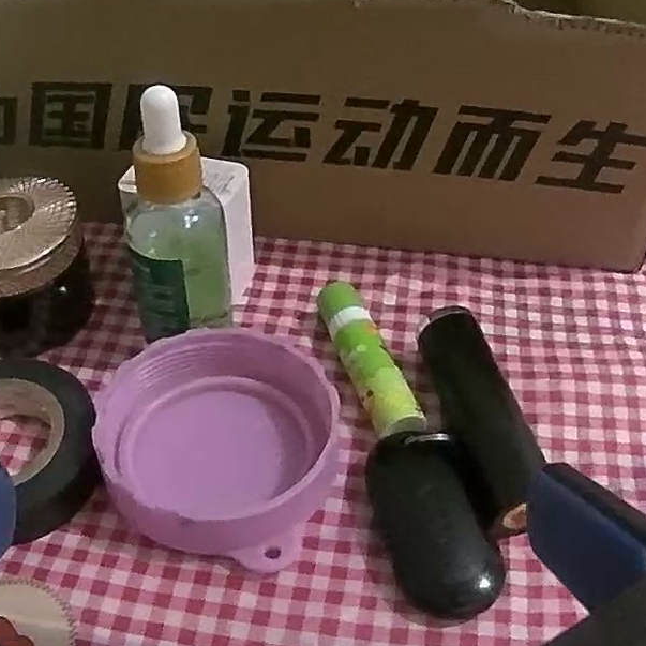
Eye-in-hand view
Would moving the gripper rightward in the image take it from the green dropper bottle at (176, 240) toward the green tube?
Yes
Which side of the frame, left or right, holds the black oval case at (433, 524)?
Right
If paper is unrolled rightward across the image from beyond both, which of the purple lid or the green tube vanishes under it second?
The green tube
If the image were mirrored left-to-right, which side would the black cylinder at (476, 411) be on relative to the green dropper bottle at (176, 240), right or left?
Left
